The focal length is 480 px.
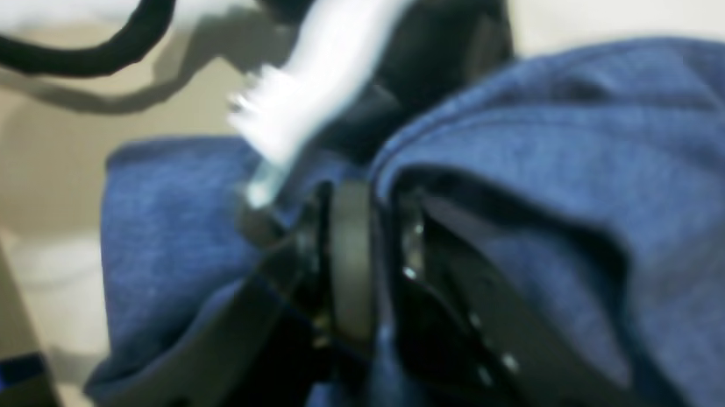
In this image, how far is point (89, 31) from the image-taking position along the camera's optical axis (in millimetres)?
204

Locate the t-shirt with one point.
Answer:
(630, 223)

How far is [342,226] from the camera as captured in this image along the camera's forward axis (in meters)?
0.096

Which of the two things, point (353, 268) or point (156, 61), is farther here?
point (156, 61)

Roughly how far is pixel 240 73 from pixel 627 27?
15.0 cm

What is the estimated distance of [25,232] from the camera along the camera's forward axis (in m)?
0.210

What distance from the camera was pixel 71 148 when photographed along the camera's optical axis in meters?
0.208

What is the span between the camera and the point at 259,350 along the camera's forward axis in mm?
66

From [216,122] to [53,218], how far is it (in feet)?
0.261

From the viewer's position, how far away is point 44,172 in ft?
0.688

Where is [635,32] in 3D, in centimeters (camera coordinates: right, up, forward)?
(10.2, 6.4, 17.5)

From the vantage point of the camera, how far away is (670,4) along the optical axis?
0.175 m

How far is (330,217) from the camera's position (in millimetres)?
98

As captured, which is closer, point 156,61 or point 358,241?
point 358,241

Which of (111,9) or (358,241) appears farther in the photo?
(111,9)

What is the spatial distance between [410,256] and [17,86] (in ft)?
0.663

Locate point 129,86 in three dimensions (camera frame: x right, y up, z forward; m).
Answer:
(-0.093, 0.047, 0.206)
